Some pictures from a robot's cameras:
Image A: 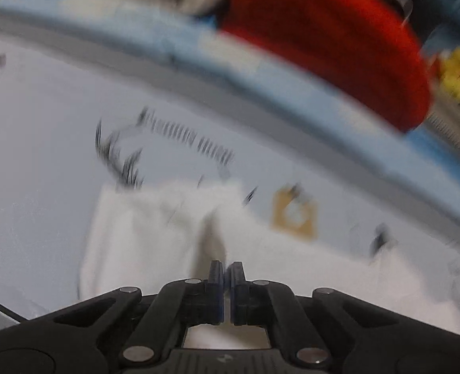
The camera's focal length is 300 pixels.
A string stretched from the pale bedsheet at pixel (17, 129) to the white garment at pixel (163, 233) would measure 19.6 cm.
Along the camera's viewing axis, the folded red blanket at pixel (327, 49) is 56.7 cm out.
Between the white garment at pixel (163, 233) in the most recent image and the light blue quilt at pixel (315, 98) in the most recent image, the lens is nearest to the white garment.
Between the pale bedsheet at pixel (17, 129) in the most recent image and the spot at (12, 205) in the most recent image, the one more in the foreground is the spot at (12, 205) in the most recent image.
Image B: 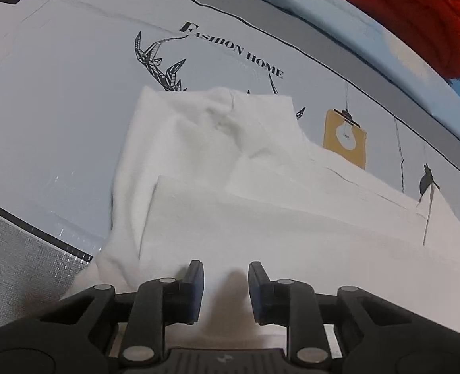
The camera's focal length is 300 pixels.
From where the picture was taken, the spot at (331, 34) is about 40.6 cm away.
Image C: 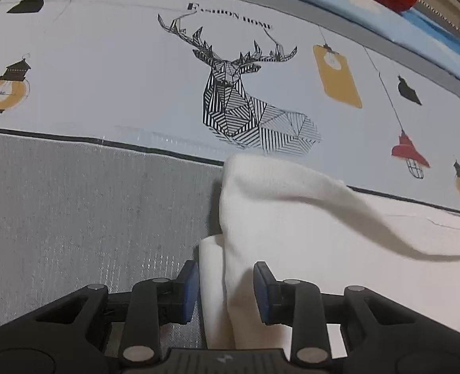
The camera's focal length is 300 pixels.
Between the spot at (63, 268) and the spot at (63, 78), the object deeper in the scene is the spot at (63, 78).
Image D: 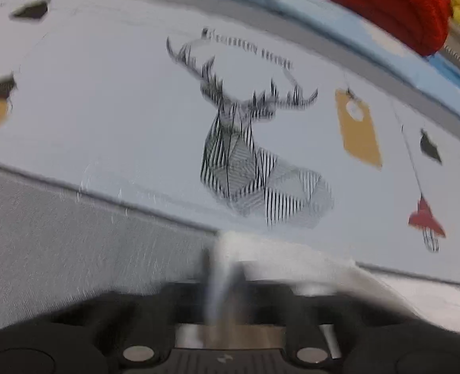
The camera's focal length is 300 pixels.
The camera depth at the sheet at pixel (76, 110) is 22.2 cm.
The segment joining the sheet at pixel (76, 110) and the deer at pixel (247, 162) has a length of 15.4 cm.
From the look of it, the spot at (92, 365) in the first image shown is 5.1 cm from the camera.
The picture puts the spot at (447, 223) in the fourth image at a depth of 31.4 cm.
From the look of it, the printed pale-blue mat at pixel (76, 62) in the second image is 22.7 cm from the camera.
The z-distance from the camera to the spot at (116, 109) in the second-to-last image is 24.5 cm.
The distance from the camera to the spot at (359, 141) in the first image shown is 52.4 cm.
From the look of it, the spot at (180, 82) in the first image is 41.6 cm from the camera.
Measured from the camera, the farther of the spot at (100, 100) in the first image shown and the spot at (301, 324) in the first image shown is the spot at (100, 100) in the first image shown.
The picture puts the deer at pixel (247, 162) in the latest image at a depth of 25.0 cm.
